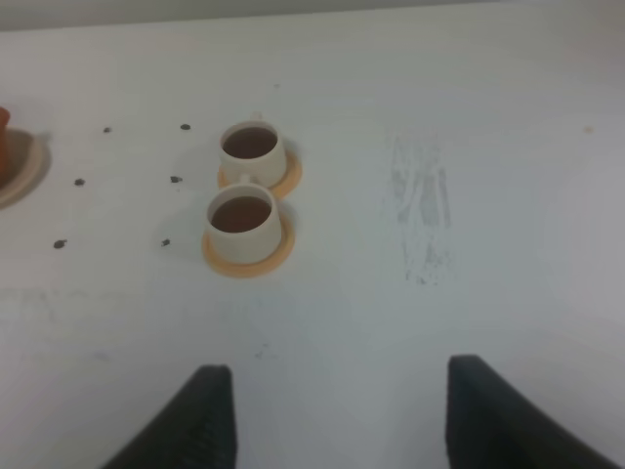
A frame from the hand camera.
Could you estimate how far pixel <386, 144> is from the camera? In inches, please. 20.9in
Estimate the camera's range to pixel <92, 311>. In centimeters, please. 44.1cm
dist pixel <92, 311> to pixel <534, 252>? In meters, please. 0.331m
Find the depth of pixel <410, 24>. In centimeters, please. 65.5cm
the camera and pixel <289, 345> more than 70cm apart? no
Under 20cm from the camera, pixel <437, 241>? no
